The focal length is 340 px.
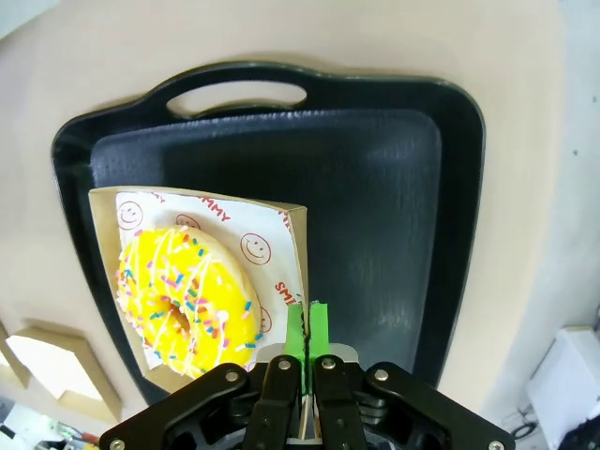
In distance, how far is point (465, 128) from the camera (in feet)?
0.575

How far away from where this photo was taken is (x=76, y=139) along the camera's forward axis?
199mm

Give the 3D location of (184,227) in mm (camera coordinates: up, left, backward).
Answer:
(2, 55, -154)

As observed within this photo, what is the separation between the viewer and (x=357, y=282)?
0.242 m

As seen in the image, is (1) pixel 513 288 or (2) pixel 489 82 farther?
(1) pixel 513 288

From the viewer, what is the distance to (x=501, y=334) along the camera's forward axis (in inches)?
10.33

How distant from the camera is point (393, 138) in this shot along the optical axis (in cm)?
19.7

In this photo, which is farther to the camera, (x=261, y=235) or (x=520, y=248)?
(x=520, y=248)

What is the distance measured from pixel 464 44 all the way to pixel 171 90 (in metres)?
0.177

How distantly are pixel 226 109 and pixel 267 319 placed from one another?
4.97 inches

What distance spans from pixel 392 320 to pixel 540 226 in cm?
13.9

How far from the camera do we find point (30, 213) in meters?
0.249

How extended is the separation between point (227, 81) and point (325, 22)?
0.070 metres

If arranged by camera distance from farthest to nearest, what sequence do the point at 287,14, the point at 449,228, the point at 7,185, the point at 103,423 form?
the point at 103,423 → the point at 7,185 → the point at 449,228 → the point at 287,14

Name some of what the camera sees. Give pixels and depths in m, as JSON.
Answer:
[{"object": "paper-lined cardboard box", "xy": [282, 235], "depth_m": 0.145}, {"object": "yellow sprinkled donut", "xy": [188, 302], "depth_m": 0.154}, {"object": "black tray", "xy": [375, 187], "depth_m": 0.211}]

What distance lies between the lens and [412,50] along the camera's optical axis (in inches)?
6.96

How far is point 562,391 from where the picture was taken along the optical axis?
117.9 centimetres

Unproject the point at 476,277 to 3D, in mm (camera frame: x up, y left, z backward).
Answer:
(-35, -136, -239)
